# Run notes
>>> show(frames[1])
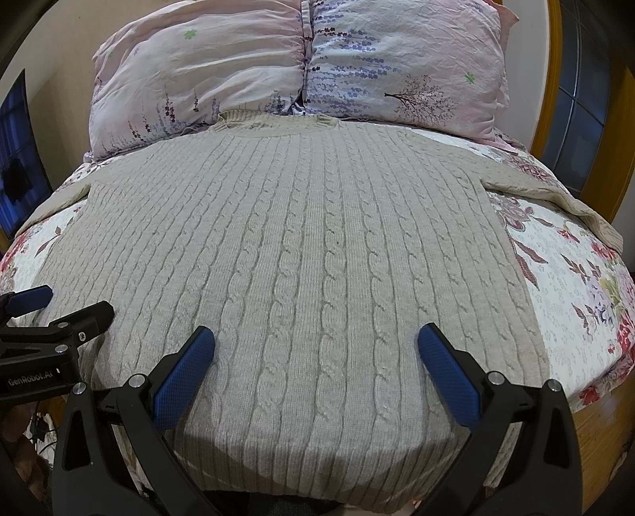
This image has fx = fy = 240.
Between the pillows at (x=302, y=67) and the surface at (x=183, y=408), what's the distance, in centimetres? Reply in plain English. The segment joining the pillows at (x=302, y=67) and the surface at (x=183, y=408) has a length of 51 centimetres.
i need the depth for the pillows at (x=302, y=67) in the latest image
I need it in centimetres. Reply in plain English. Measured from the camera, the pillows at (x=302, y=67) in the latest image is 36 centimetres away.
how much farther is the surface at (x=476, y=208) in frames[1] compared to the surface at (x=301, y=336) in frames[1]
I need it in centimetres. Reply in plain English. Measured from the camera, the surface at (x=476, y=208) in frames[1] sits behind the surface at (x=301, y=336) in frames[1] by 7 centimetres.
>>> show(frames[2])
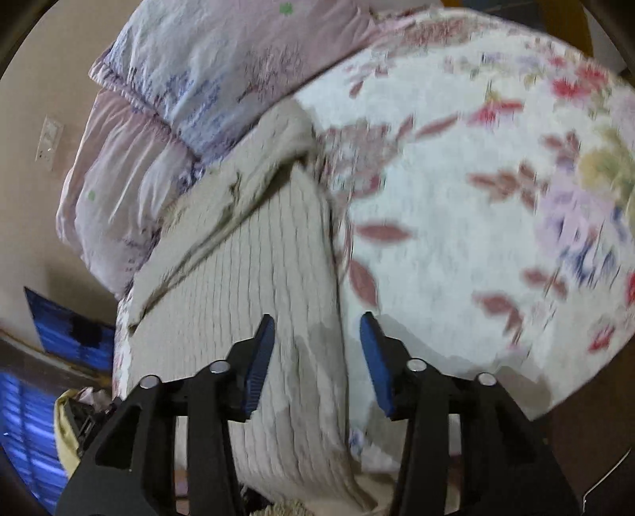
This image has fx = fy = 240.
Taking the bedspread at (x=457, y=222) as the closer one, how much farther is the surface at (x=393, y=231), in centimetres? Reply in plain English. The additional distance from the camera to the surface at (x=393, y=231), beyond the bedspread at (x=457, y=222), is 2 centimetres.
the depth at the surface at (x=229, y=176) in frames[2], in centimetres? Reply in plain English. Relative to the camera, the surface at (x=229, y=176) in frames[2] sits at a depth of 31 centimetres.
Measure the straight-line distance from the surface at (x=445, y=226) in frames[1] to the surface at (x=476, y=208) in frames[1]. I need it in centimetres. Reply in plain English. The actual distance between the surface at (x=445, y=226) in frames[1] and the surface at (x=476, y=208) in frames[1] is close to 5 centimetres.
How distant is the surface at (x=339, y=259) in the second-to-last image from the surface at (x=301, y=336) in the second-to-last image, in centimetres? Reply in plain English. From the surface at (x=301, y=336) in the second-to-last image to the surface at (x=339, y=259) in the second-to-last image it is 5 centimetres.
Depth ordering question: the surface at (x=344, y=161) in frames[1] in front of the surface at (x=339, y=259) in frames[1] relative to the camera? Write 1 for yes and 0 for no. 0
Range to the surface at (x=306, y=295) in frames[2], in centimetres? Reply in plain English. The camera is separated from the surface at (x=306, y=295) in frames[2] by 14 centimetres.
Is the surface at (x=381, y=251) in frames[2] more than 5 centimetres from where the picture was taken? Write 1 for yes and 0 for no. 1
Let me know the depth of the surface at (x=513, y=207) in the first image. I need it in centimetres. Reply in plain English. The surface at (x=513, y=207) in the first image sits 20 centimetres from the camera.
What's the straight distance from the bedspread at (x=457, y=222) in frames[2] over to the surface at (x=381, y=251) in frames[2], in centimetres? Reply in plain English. As the crow flies, the bedspread at (x=457, y=222) in frames[2] to the surface at (x=381, y=251) in frames[2] is 4 centimetres.
